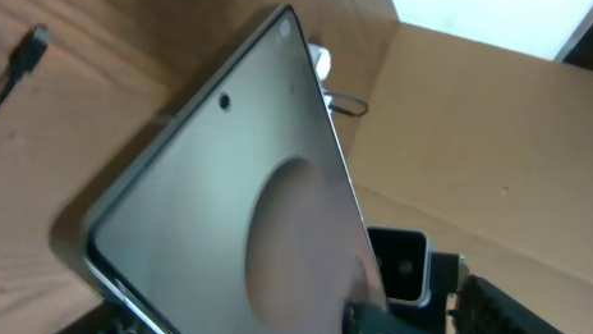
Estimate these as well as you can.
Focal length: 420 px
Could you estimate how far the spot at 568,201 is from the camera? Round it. Around 81 centimeters.
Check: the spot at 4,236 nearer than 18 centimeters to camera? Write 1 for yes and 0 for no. 0
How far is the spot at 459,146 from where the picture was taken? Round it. Its depth is about 90 centimeters.
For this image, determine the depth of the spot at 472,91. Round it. Its depth is about 90 centimeters.
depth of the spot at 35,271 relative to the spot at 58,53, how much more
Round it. Estimated 6 centimeters.
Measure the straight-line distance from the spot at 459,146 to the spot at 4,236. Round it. Just about 83 centimeters.
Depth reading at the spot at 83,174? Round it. Roughly 35 centimeters from the viewpoint.
